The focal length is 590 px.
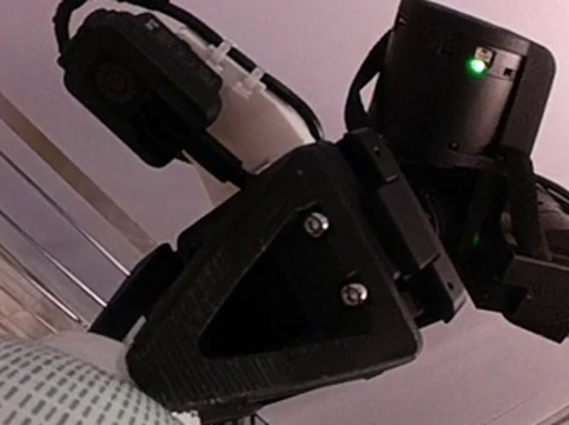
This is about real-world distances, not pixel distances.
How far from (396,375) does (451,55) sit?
19.00 inches

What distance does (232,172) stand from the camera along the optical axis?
0.198 meters

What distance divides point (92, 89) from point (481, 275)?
17.8cm

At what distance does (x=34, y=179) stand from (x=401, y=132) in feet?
1.052

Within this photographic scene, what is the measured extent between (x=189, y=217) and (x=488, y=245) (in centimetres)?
30.7

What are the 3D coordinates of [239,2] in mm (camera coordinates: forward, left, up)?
(434, 32, 162)

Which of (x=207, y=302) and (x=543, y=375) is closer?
(x=207, y=302)

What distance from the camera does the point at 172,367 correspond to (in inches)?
4.57

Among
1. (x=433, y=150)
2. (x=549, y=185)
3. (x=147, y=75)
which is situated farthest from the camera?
(x=549, y=185)

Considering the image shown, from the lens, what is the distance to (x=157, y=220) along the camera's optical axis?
50.4cm

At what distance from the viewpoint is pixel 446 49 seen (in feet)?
0.706

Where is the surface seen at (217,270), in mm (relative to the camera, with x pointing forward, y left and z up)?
(131, 15, -13)

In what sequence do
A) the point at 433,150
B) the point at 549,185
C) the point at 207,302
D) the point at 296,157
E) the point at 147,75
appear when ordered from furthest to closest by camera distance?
the point at 549,185 > the point at 433,150 > the point at 147,75 > the point at 296,157 > the point at 207,302

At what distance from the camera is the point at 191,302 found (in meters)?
0.124

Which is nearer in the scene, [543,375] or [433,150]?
[433,150]

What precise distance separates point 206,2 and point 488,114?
0.276 meters

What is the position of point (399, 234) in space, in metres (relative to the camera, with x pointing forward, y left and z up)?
(0.160, -0.032, -0.006)

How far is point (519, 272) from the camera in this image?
24.0 centimetres

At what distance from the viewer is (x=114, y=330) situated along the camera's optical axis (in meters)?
0.190

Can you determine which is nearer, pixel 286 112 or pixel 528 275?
pixel 286 112

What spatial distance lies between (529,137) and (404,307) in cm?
12.7

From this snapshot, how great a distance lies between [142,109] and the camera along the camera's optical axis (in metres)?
0.186

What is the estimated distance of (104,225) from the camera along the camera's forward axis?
18.67 inches
